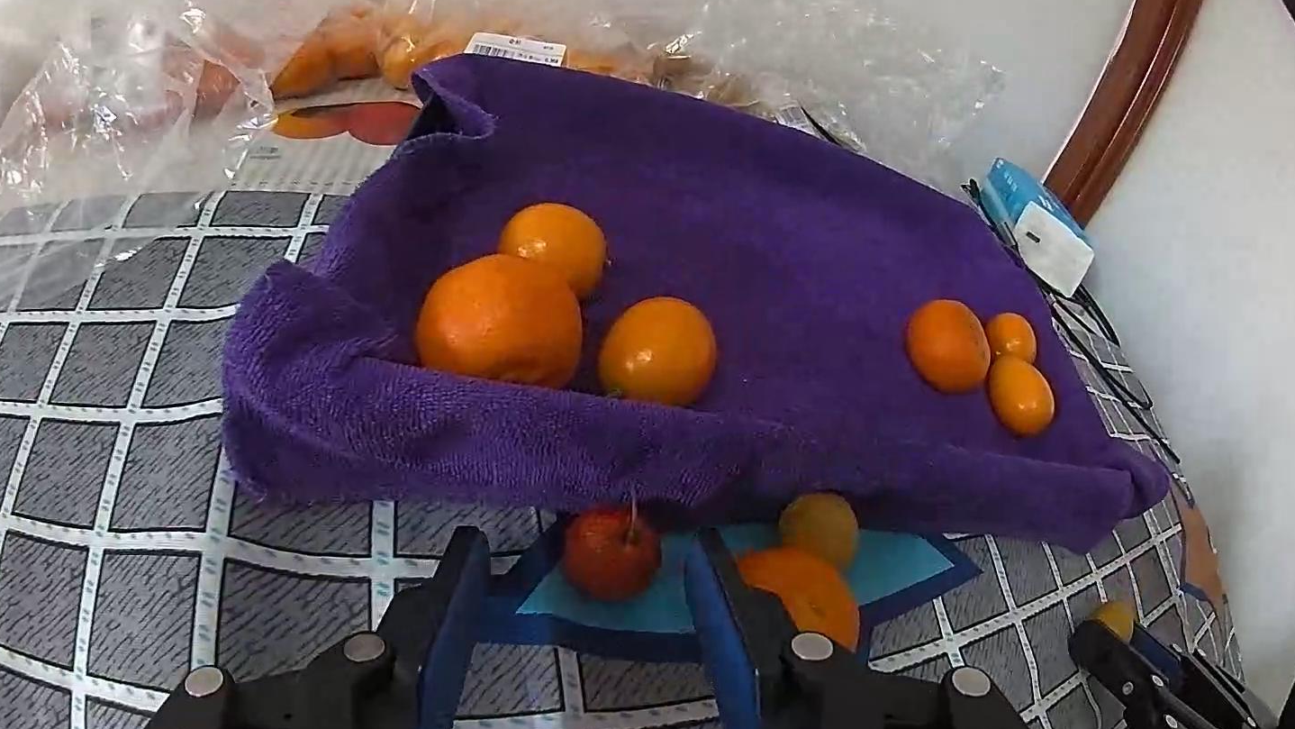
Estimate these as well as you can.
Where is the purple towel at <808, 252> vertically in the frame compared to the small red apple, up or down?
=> Up.
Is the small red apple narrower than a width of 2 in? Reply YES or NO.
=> YES.
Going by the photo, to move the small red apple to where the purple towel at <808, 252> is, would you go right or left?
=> Right.
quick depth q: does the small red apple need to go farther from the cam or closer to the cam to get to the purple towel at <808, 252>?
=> Farther.
